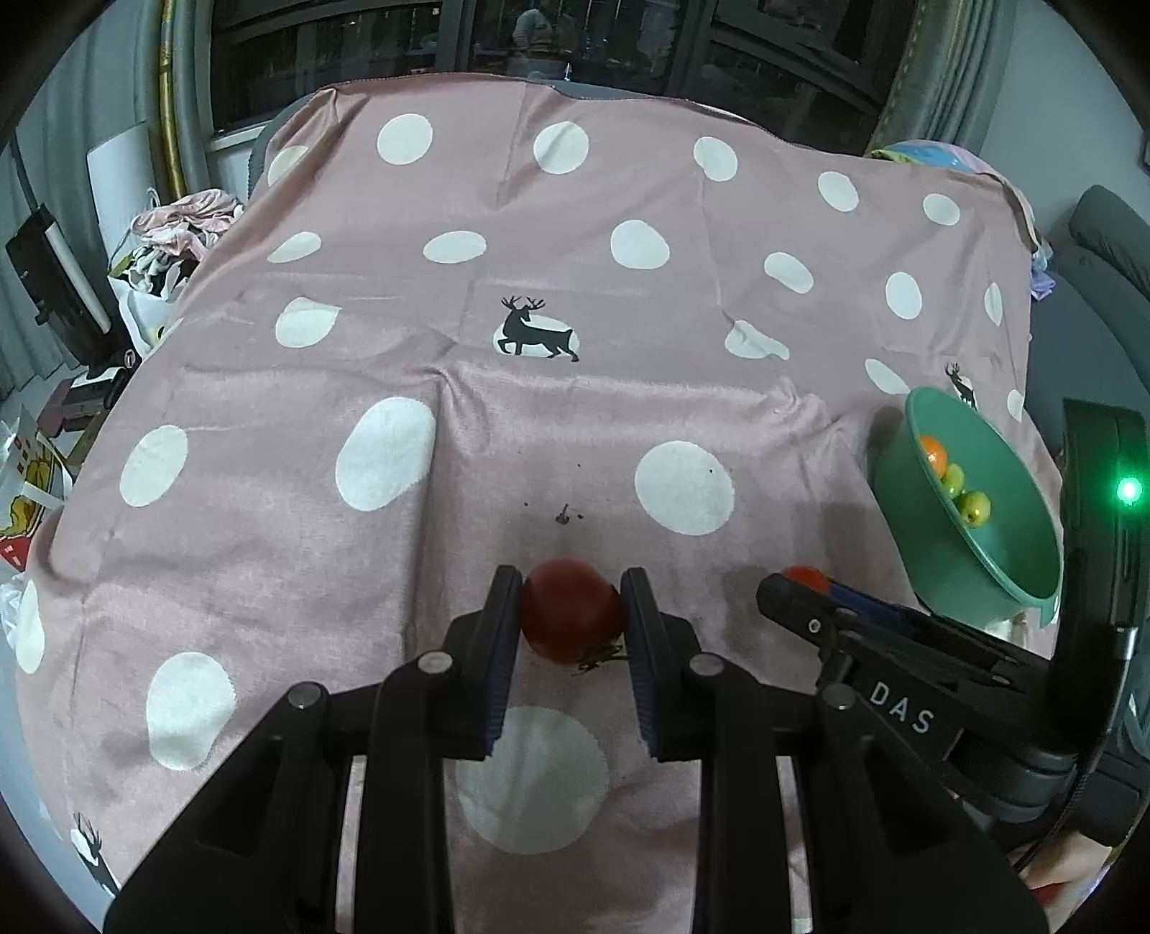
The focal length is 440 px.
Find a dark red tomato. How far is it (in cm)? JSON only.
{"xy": [568, 611], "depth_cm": 10.5}
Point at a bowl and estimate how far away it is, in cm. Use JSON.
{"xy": [936, 539], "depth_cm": 20.2}
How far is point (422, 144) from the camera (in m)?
0.389
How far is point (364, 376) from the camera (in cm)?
26.7
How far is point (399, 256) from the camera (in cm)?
39.5
